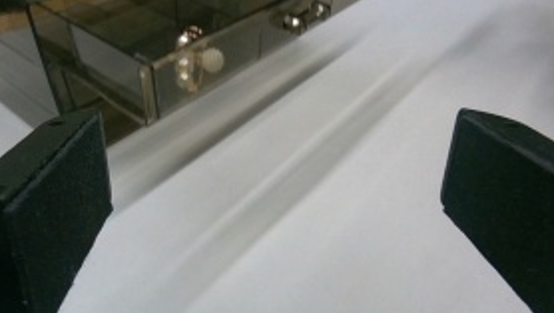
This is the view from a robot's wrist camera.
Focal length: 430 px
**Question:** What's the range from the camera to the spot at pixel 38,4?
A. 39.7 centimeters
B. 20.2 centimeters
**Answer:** B

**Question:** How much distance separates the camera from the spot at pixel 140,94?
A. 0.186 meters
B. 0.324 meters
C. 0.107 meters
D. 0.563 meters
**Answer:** A

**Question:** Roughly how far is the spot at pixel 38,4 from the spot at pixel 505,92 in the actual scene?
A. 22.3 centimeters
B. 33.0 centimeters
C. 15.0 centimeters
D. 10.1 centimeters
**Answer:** B

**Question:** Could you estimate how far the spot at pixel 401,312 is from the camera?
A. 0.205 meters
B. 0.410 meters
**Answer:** A

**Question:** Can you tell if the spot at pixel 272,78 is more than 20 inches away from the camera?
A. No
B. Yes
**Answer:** A

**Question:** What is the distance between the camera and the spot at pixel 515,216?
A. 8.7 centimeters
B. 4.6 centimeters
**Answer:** A

